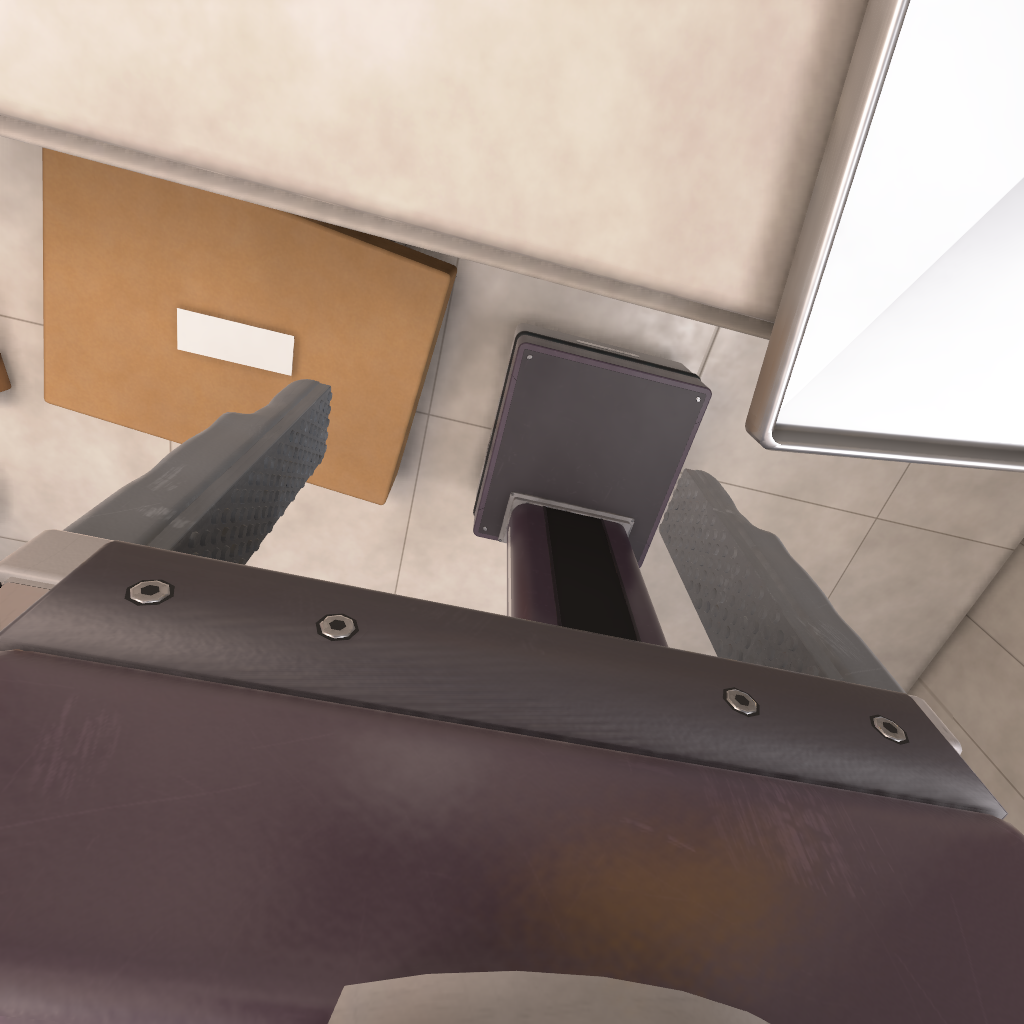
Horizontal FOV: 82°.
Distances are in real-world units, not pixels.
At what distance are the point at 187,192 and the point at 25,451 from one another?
0.857m

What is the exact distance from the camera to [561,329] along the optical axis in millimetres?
1316

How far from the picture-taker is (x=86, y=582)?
0.064 metres

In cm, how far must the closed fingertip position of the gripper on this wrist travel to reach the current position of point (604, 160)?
26.1

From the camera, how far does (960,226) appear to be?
0.360 meters

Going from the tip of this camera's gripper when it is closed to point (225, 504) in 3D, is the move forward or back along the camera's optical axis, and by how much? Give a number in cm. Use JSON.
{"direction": "back", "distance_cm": 7.6}

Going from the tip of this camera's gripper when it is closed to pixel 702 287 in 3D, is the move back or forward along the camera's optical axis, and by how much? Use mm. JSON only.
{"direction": "forward", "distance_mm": 198}

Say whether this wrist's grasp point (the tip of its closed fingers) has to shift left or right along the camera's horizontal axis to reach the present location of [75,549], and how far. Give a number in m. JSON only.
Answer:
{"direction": "left", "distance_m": 0.059}

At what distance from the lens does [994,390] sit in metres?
0.408

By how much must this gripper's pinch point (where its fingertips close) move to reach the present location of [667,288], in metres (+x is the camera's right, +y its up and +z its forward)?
(0.105, 0.132, 0.201)

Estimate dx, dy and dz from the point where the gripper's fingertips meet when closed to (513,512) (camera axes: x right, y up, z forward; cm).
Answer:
(0.5, -1.7, 103.4)

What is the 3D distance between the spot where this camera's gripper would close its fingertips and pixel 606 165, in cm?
26.0

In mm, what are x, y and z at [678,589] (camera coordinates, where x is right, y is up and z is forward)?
(469, -218, 1648)

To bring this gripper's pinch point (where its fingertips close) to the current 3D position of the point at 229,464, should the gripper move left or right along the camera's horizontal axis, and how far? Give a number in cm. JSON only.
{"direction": "left", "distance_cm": 5.4}

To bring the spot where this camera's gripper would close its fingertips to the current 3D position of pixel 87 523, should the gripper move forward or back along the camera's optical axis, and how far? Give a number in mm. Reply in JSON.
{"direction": "back", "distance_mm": 96}

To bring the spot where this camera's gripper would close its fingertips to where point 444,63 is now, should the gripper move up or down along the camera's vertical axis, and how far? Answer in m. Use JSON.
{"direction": "up", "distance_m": 0.235}

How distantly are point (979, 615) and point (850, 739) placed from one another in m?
2.055

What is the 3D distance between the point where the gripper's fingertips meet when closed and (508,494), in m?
1.052

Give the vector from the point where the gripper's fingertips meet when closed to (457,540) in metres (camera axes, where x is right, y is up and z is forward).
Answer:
(-0.144, -0.092, 1.383)

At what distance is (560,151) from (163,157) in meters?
0.240
